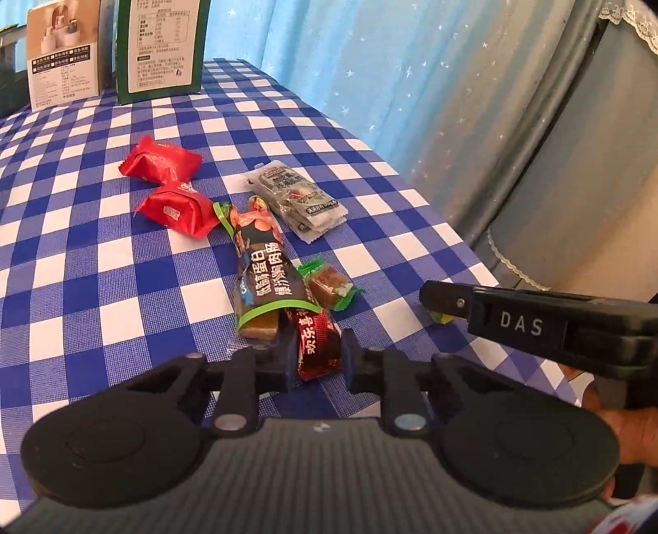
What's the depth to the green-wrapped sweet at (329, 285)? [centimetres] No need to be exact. 19
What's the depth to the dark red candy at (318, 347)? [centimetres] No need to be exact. 14
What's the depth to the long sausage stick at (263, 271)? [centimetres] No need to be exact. 17
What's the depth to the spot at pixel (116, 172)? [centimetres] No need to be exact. 23
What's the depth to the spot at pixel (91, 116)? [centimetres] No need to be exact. 28
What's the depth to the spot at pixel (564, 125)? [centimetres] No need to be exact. 70
